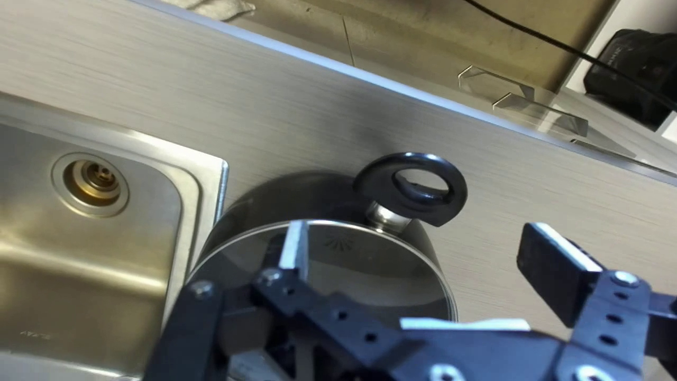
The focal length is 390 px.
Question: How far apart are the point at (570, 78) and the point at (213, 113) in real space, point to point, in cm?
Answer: 115.6 cm

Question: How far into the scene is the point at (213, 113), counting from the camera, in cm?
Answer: 36.8 cm

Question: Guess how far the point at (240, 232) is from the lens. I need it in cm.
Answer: 32.9 cm

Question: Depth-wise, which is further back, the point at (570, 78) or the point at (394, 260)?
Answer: the point at (570, 78)

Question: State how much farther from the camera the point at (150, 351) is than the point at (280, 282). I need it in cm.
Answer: 53.4 cm

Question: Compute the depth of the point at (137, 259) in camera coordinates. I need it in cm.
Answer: 72.1 cm

